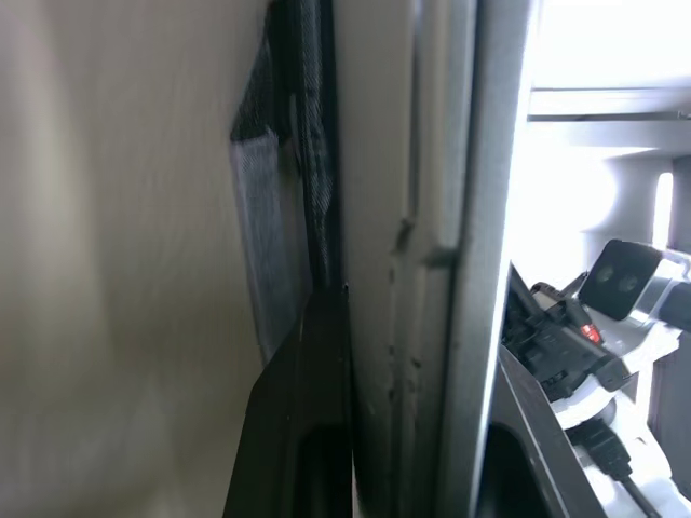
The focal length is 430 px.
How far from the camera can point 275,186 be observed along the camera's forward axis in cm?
9.4

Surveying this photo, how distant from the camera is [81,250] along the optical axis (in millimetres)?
75

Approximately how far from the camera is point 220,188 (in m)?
0.089

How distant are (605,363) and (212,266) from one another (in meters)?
0.185

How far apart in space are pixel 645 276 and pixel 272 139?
0.213 meters

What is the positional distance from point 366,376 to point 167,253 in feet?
0.154

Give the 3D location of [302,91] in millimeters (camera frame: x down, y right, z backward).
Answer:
(-34, -8, -85)

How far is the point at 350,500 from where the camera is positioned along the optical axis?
2.41 inches

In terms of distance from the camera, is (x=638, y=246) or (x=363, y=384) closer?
(x=363, y=384)

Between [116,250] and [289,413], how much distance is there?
0.148 ft

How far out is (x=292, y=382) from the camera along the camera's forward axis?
6.5 cm

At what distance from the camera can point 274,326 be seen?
96mm

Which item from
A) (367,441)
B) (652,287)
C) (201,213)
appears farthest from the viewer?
(652,287)

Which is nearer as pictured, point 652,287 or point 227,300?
point 227,300

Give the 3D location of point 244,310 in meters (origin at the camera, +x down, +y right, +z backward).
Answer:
(0.012, -0.022, -0.096)

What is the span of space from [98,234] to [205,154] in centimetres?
2.5

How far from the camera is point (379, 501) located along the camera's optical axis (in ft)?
0.211

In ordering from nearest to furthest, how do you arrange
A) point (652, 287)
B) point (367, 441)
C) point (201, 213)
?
point (367, 441) → point (201, 213) → point (652, 287)

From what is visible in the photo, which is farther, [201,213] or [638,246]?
[638,246]

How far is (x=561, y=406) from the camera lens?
194mm

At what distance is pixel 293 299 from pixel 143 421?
0.039 meters

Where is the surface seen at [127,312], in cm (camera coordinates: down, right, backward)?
(1.0, -4.1, -8.0)

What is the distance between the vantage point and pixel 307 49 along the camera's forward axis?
82 millimetres
